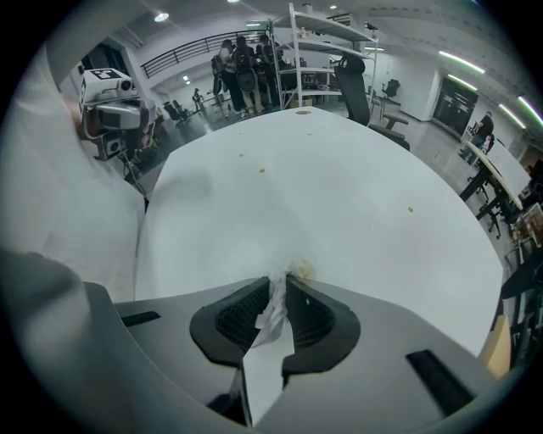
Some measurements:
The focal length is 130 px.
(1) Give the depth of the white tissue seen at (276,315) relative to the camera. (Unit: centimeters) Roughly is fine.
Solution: Around 10 centimeters
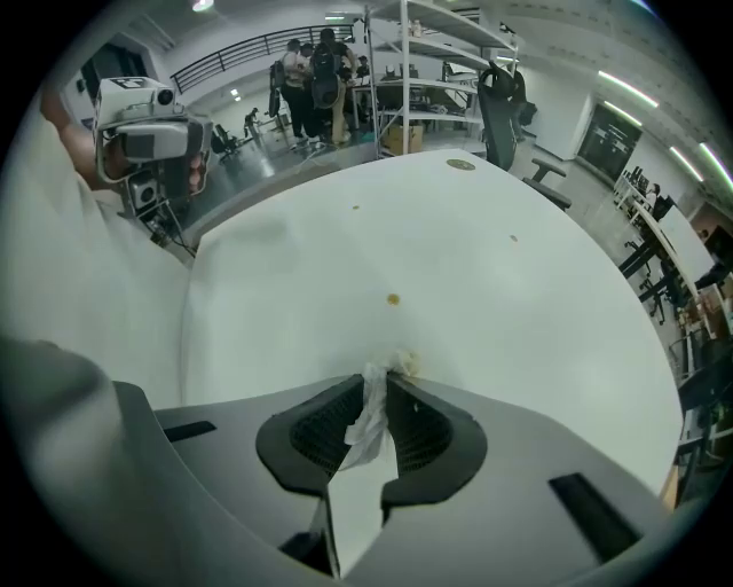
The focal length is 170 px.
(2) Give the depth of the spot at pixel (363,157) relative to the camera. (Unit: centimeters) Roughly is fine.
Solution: Around 190 centimeters
